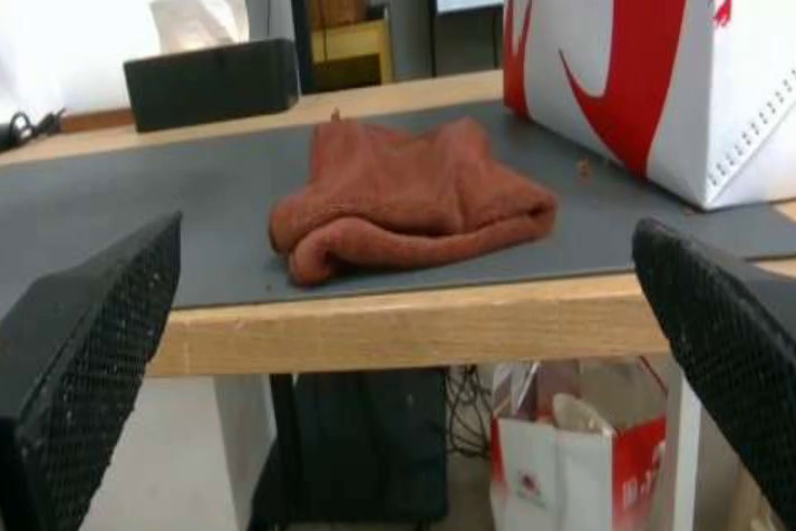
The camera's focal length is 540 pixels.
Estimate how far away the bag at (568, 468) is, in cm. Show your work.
True span ≈ 25.4 cm
Endpoints: (492, 468), (658, 468)
Span in the image = 658 − 492 = 166 px
Depth = focal length × true span ÷ span in the image = 540 × 25.4 ÷ 166 = 82.6 cm
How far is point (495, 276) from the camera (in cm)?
22.7
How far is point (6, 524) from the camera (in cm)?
7.2
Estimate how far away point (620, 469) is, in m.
0.799
